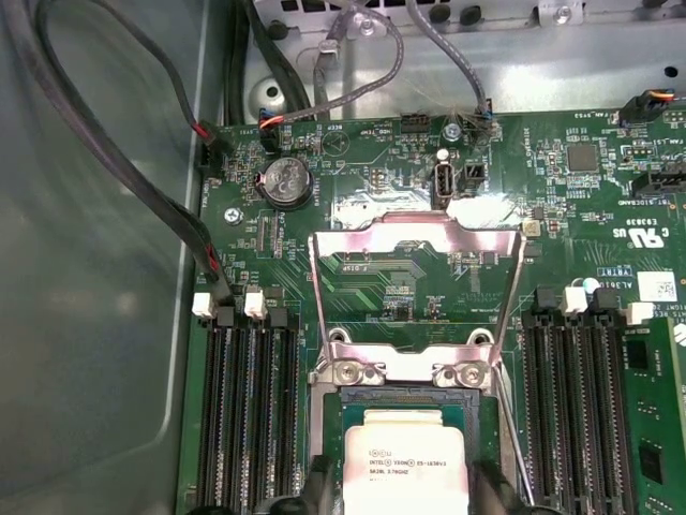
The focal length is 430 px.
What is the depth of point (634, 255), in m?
0.163
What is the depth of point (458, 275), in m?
0.169
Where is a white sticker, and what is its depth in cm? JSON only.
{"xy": [656, 284], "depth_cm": 16.0}
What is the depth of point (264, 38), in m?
0.217
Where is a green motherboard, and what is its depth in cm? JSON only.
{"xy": [561, 171], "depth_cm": 17.3}
